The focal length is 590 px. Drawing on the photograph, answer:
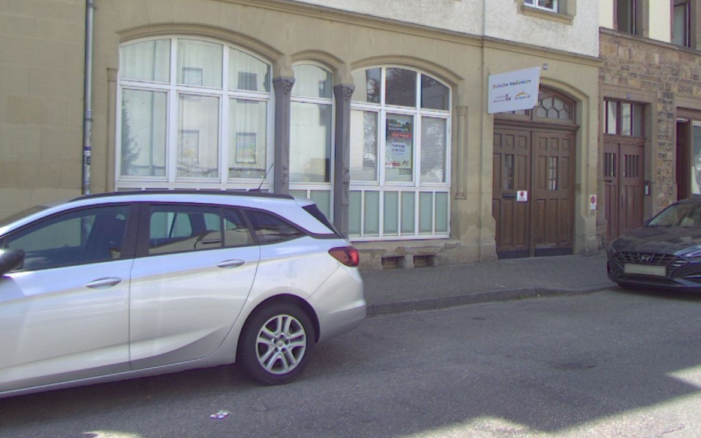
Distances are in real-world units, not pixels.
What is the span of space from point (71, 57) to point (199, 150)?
2.43 m

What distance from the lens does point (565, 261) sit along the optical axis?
11893mm

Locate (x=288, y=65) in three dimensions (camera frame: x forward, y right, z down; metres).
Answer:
(9.26, -1.00, -2.37)

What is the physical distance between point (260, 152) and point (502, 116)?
5224 millimetres

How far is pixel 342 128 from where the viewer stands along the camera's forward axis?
981 cm

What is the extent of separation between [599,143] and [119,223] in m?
12.5

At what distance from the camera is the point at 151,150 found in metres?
8.62

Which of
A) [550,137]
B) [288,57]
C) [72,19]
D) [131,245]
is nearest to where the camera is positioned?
[131,245]

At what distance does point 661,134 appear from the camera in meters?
15.1

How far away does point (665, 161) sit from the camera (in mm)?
15292

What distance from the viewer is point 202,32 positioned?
28.1 ft

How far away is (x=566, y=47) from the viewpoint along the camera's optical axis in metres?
12.8

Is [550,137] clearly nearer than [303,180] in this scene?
No

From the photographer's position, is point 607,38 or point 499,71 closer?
point 499,71

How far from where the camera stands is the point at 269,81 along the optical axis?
923 cm

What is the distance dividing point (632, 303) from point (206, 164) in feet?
20.6

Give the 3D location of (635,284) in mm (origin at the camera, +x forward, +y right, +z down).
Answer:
(9717, 4402, 963)

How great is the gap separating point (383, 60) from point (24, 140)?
6086 millimetres

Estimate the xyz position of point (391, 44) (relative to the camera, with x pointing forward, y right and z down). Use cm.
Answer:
(1021, 69, -292)

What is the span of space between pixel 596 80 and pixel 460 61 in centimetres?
421

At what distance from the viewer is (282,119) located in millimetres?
9148

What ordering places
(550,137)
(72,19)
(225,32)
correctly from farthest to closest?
(550,137) > (225,32) > (72,19)

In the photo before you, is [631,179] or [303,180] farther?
[631,179]
